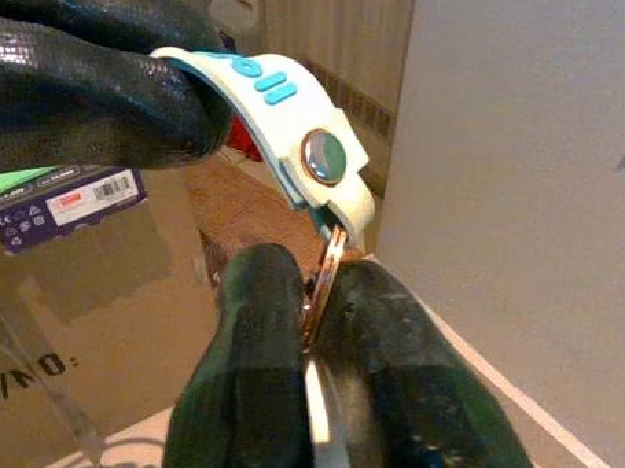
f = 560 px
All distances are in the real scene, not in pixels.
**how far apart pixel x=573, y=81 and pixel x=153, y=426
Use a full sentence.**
The 3D distance between pixel x=573, y=81 and pixel x=153, y=426 comes to 702 millimetres.

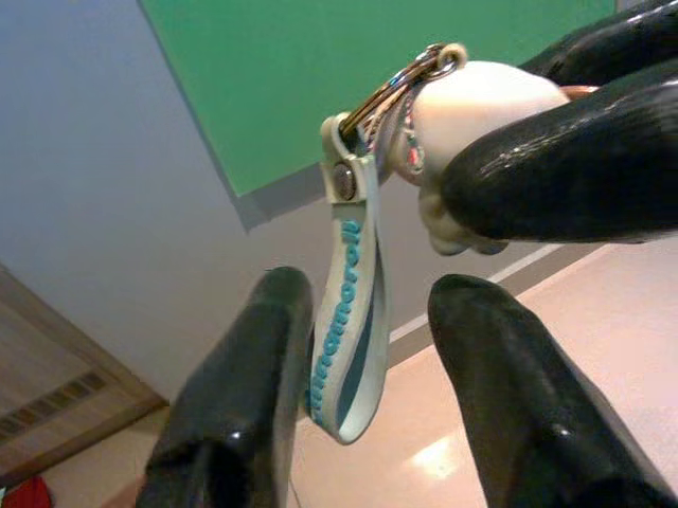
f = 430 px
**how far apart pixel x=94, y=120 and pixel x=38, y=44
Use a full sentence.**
The 3D distance between pixel x=94, y=120 and pixel x=38, y=44 comes to 76 millimetres.

